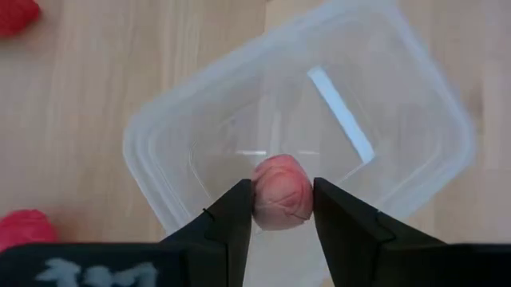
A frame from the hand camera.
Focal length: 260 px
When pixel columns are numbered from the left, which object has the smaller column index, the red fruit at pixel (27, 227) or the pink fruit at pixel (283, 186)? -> The red fruit.
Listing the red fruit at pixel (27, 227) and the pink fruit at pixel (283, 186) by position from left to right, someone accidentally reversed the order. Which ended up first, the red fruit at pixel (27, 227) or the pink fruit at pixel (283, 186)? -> The pink fruit.
